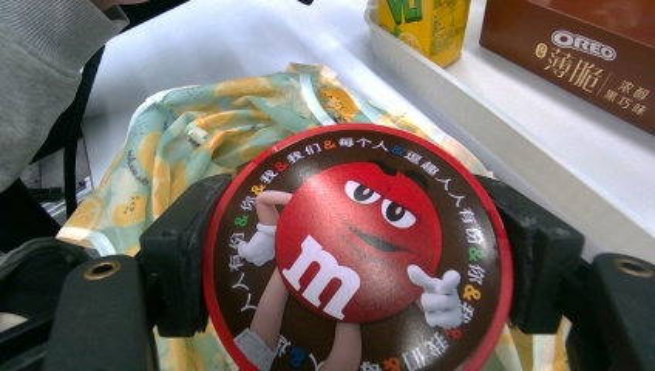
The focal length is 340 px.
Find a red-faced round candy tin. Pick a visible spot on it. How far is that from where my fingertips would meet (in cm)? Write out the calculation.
Where the fingertips would meet: pixel (353, 204), depth ~ 11.2 cm
Red-faced round candy tin: pixel (357, 258), depth ~ 7.3 cm
Forward = object depth - fingertip depth = 7.3 - 11.2 = -3.9 cm
Right of the fingertips ~ -0.2 cm
Down from the fingertips ~ 0.9 cm
Total distance = sqrt(forward**2 + right**2 + down**2) = sqrt((-3.9)**2 + (-0.2)**2 + 0.9**2) = 4.0 cm
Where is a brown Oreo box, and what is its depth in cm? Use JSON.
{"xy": [581, 42], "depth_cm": 21.8}
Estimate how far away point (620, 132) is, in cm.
22.6
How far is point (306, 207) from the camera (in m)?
0.078
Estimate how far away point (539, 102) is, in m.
0.252
